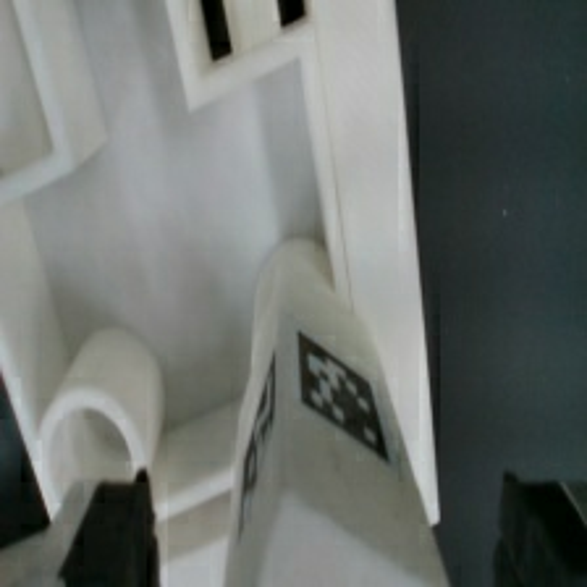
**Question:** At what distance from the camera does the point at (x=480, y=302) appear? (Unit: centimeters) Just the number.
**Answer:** 16.4

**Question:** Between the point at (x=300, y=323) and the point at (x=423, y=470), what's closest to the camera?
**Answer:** point at (x=300, y=323)

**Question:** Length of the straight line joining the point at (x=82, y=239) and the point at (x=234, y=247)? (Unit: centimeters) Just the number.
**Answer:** 5.3

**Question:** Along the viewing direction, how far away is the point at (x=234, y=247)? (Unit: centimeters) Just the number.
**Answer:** 15.1

